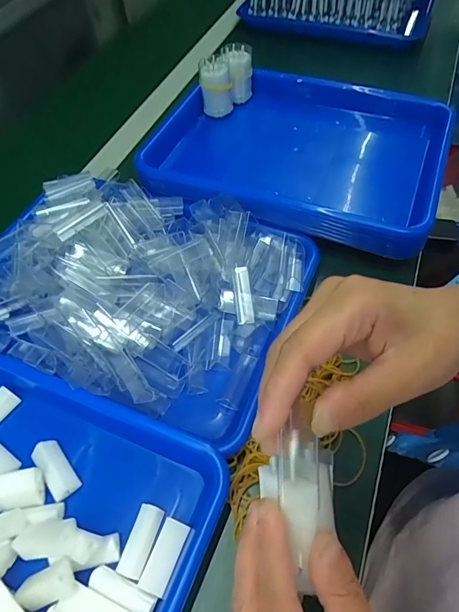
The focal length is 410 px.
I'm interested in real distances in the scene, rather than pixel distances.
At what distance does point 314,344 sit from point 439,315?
69mm

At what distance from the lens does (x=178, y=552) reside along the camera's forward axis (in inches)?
11.43

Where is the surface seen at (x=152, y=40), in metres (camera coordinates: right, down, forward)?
(-0.299, -1.024, 1.603)

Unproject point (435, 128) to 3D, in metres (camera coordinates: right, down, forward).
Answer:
(0.267, -0.230, 0.539)

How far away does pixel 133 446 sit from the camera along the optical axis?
340 millimetres

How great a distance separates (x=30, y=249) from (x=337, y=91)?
16.89 inches

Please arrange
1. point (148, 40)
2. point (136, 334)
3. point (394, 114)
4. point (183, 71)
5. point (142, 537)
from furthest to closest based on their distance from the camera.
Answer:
point (148, 40) → point (183, 71) → point (394, 114) → point (136, 334) → point (142, 537)

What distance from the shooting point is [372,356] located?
0.673 ft

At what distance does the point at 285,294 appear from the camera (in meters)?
0.39

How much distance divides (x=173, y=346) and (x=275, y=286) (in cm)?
11.0

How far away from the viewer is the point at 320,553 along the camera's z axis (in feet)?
0.64

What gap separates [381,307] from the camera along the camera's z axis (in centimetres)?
19.4

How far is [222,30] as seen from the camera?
797 millimetres

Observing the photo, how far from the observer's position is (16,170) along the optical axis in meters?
2.36

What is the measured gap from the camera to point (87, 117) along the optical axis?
2039 mm

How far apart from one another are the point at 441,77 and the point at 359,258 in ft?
2.20

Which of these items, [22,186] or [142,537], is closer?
[142,537]

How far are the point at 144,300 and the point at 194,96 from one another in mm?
321

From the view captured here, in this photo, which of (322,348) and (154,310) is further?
(154,310)

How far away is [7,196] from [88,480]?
90.42 inches

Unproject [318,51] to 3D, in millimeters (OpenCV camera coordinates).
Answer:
(169, -480, 783)

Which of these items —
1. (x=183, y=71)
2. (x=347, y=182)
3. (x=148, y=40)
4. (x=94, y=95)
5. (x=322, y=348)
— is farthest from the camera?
(x=94, y=95)

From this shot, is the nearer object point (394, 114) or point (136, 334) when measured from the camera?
point (136, 334)
